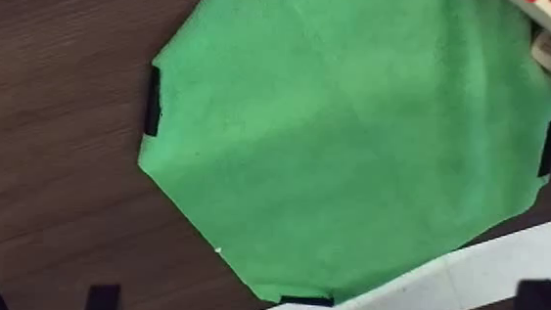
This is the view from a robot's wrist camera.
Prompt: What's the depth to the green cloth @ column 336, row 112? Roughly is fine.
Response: 0.53 m

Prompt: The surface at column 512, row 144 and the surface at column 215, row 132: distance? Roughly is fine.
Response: 0.23 m

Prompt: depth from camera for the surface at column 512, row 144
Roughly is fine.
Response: 0.57 m

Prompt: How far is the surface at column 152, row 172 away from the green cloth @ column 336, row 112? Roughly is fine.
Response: 0.14 m

